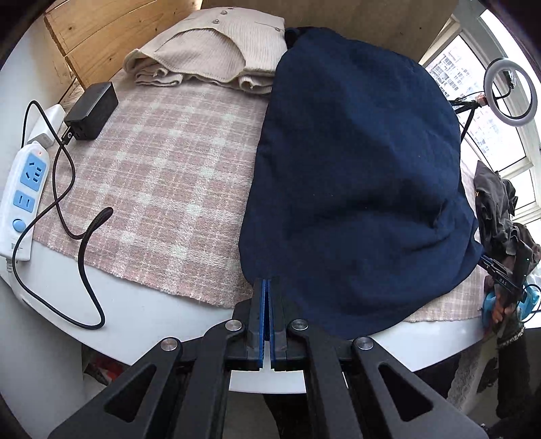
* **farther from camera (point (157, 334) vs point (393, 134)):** Point (393, 134).
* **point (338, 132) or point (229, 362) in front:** Point (229, 362).
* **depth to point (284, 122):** 178mm.
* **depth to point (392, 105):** 179mm.
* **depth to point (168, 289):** 147mm.
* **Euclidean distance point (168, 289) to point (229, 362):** 105mm.
